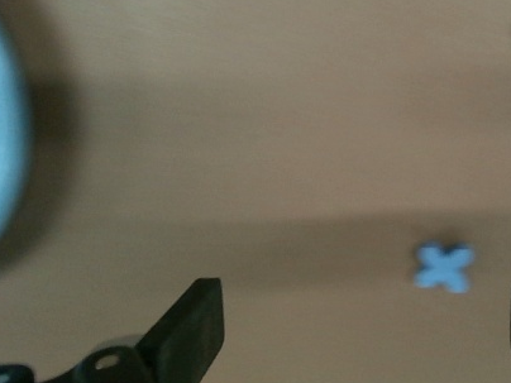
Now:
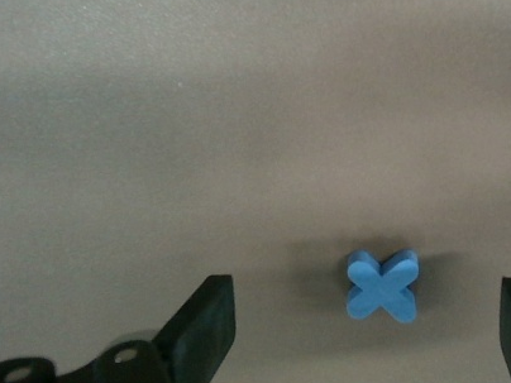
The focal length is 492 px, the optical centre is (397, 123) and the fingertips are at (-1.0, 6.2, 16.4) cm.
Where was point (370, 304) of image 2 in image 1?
[433, 277]
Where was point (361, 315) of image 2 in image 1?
[424, 285]
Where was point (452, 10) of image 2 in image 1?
[507, 82]
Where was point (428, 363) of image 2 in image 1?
[469, 325]
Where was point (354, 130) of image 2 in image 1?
[431, 156]
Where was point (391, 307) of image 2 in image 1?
[447, 281]
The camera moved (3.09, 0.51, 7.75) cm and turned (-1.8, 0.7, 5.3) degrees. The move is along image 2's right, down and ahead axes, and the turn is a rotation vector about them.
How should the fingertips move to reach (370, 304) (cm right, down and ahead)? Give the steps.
In image 1: (433, 277)
Lens distortion: small
With the camera's turn undone = (433, 277) rotated by (1.8, -0.7, -5.3) degrees = (440, 256)
Parallax in x = 440 - 370 = 70 px
Pixels from centre = 440 - 397 = 43 px
Depth = (focal length * move right - pixels from centre * move ahead) / parallax = (492 * 3.09 - 43 * 7.75) / 70 = (1520.28 - 333.25) / 70 = 1187.03 / 70 = 17.0 cm
Right of the camera = (x - centre x) * depth / focal length = (370 - 397) * 17.0 / 492 = -0.9 cm
Down from the camera = (y - centre y) * depth / focal length = (304 - 123) * 17.0 / 492 = 6.3 cm
From the fingertips = (right, down, depth) - fingertips = (-0.9, 6.3, 17.0) - (-1.0, 6.2, 16.4) = (0.1, 0.1, 0.6) cm
Between the fingers? maybe
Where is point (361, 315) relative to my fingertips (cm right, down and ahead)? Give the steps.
In image 1: (424, 285)
Lens distortion: small
With the camera's turn undone = (424, 285) rotated by (1.8, -0.7, -5.3) degrees = (432, 265)
Parallax in x = 432 - 361 = 71 px
Pixels from centre = 432 - 397 = 35 px
Depth = (focal length * move right - pixels from centre * move ahead) / parallax = (492 * 3.09 - 35 * 7.75) / 71 = (1520.28 - 271.25) / 71 = 1249.03 / 71 = 17.6 cm
Right of the camera = (x - centre x) * depth / focal length = (361 - 397) * 17.6 / 492 = -1.3 cm
Down from the camera = (y - centre y) * depth / focal length = (315 - 123) * 17.6 / 492 = 6.9 cm
From the fingertips = (right, down, depth) - fingertips = (-1.3, 6.9, 17.6) - (-1.0, 6.2, 16.4) = (-0.3, 0.7, 1.2) cm
Between the fingers? maybe
